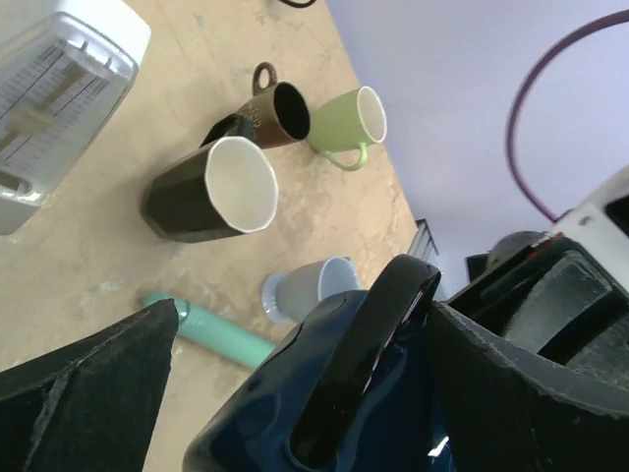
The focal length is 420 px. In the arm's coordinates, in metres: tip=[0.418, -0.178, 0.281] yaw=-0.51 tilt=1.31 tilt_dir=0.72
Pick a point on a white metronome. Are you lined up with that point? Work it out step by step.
White metronome: at (14, 88)
Going straight down, the gripper lands at: (300, 308)
Offset right in the picture ≈ -0.072 m
Offset up in the picture ≈ 0.104 m
Picture right, in the arm's axes = (cos(yaw), sin(yaw)) = (cos(-0.51), sin(-0.51)) = (0.873, -0.488)
Picture up, in the arm's axes = (-sin(yaw), cos(yaw)) = (0.488, 0.873)
Move = offset right × picture right + offset up × picture up = -0.072 × (0.873, -0.488) + 0.104 × (0.488, 0.873) = (-0.012, 0.126) m
New position = tip + move = (0.418, -0.178) + (-0.012, 0.126) = (0.406, -0.052) m
Distance to move = √((-0.012)² + 0.126²) = 0.127 m
Lined up (within 0.02 m)? 0.127 ≥ 0.02, so no
